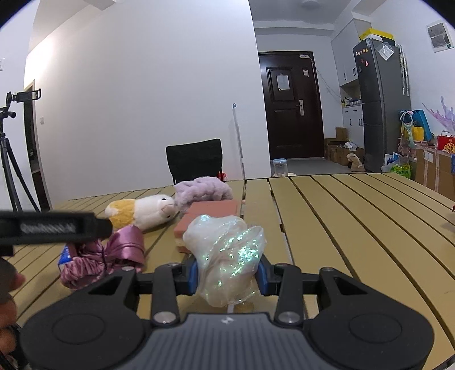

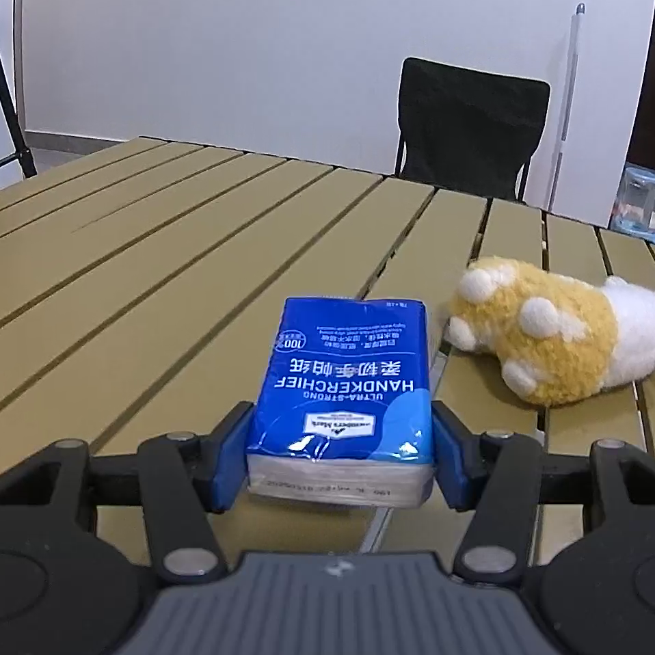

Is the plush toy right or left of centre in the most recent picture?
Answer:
right
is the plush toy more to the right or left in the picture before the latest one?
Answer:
left
